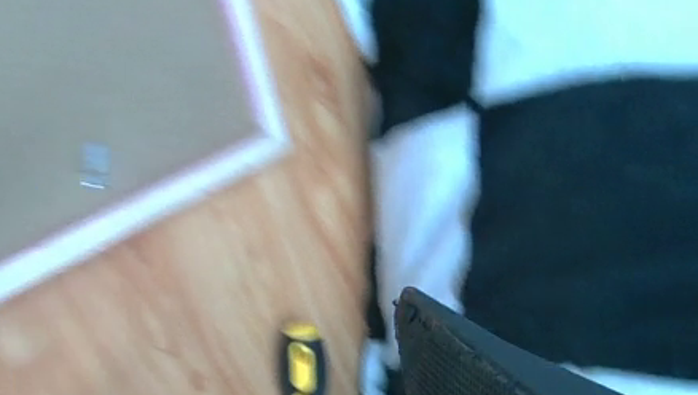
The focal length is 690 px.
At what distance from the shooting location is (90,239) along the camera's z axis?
330mm

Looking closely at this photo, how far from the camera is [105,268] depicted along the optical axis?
0.34 m

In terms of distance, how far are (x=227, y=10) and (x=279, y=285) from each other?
0.563 ft

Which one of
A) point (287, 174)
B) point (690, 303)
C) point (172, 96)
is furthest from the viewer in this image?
point (287, 174)

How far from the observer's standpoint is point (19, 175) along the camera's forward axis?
301 mm

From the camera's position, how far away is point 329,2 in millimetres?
465

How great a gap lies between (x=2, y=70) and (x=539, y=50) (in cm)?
27.2

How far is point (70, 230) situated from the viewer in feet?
1.06

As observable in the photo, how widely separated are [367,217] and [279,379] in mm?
132

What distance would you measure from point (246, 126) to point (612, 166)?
195 mm

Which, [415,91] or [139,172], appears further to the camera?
[415,91]

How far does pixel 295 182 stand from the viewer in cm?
44.3

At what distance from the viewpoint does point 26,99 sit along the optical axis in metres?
0.30

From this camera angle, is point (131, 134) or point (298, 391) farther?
point (298, 391)

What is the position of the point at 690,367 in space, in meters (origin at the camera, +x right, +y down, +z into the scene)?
(0.148, 0.075, 0.333)

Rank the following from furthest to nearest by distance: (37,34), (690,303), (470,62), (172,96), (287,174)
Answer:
(287,174), (470,62), (172,96), (690,303), (37,34)

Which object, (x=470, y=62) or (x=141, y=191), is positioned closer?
(x=141, y=191)

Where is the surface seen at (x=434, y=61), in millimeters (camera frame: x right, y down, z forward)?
(48, -80, 422)

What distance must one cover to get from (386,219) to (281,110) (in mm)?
99

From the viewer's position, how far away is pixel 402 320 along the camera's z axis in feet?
0.47

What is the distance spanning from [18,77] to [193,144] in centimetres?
10.7

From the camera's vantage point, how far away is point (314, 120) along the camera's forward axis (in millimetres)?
456

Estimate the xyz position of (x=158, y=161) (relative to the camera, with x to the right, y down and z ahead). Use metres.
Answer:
(-0.103, -0.020, 0.361)
